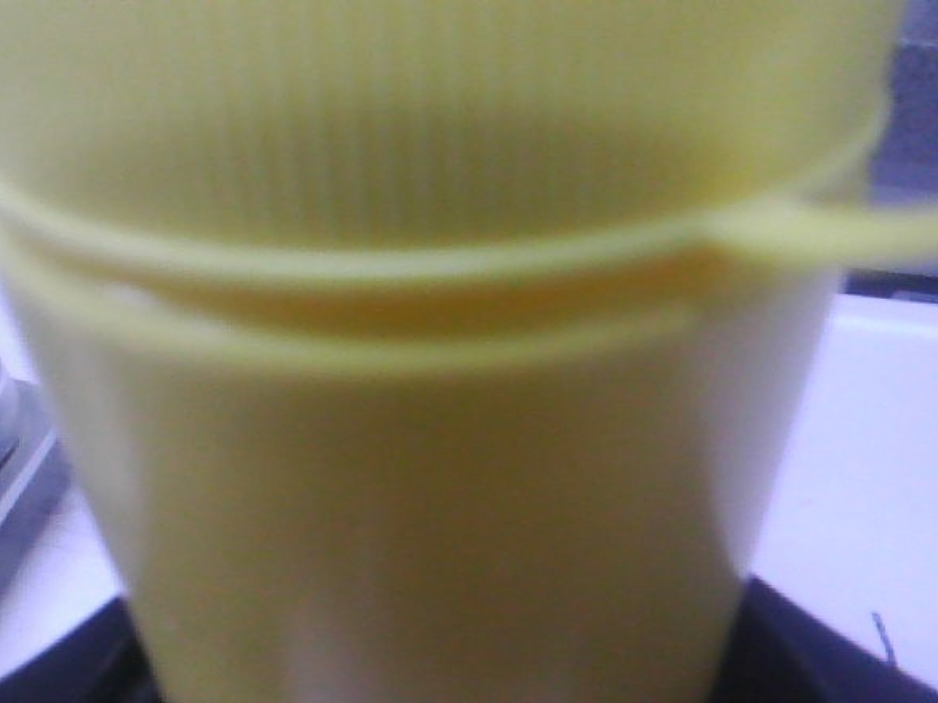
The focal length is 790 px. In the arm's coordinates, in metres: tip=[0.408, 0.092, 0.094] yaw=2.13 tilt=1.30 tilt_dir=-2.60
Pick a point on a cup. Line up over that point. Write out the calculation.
Cup: at (421, 307)
Spot straight below the gripper: (442, 581)
Error right in the picture ≈ -0.005 m
Error up in the picture ≈ 0.000 m
Picture right, in the arm's axes = (cos(yaw), sin(yaw)) = (cos(2.13), sin(2.13)) = (-0.531, 0.848)
Picture up, in the arm's axes = (-sin(yaw), cos(yaw)) = (-0.848, -0.531)
Move = error right × picture right + error up × picture up = -0.005 × (-0.531, 0.848) + 0.000 × (-0.848, -0.531) = (0.003, -0.004) m
Goal = tip + move = (0.408, 0.092) + (0.003, -0.004) = (0.411, 0.088) m
Distance to move = √(0.003² + (-0.004)²) = 0.005 m
Lined up before the move (within 0.02 m)? 0.005 < 0.02, so yes
